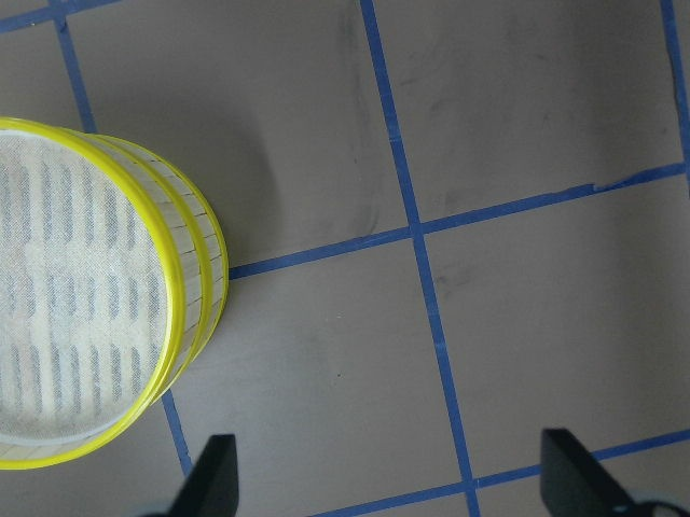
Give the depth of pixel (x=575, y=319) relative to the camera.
The camera is 43.2 centimeters from pixel (x=575, y=319).
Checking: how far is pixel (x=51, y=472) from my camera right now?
Around 44.7 centimeters.
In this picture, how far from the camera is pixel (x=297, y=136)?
40.7 centimeters from the camera.
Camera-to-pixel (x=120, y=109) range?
40.2 centimeters or so.
